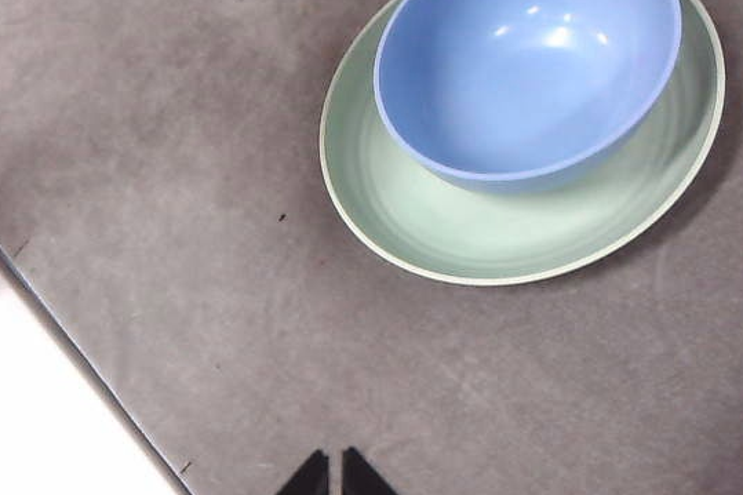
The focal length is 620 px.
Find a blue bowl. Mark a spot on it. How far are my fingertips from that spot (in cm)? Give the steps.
Where the fingertips would meet: at (337, 469), depth ≈ 12.3 cm
Blue bowl: at (509, 91), depth ≈ 34.1 cm
Ahead = object depth − fingertip depth = 34.1 − 12.3 = 21.8 cm
Right of the fingertips ≈ 9.6 cm
Down from the fingertips ≈ -15.5 cm
Straight-line distance = √(ahead² + right² + down²) = √(21.8² + 9.6² + (-15.5)²) = 28.4 cm
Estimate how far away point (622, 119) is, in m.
0.301
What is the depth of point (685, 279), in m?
0.285
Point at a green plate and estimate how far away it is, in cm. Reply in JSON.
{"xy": [451, 233], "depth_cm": 33.2}
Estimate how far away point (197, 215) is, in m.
0.403
